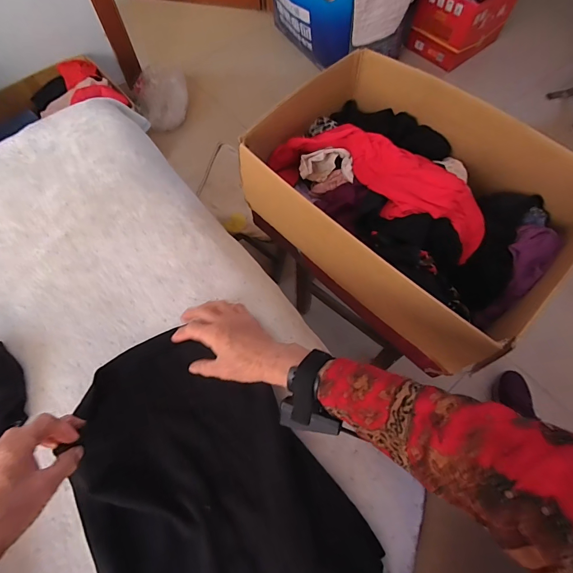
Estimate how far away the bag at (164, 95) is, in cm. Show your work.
Opposite edges: (160, 67), (160, 132)
Real span ≈ 26.7 cm
Span in pixels = 132 - 67 = 65 px
Focal length ≈ 360 px
Depth = focal length * real span / span in pixels = 360 * 26.7 / 65 = 147.9 cm
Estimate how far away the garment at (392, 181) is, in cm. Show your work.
Opposite edges: (286, 141), (485, 234)
Real span ≈ 37.0 cm
Span in pixels = sqrt((485 - 286)^2 + (234 - 141)^2) = 220 px
Depth = focal length * real span / span in pixels = 360 * 37.0 / 220 = 60.5 cm
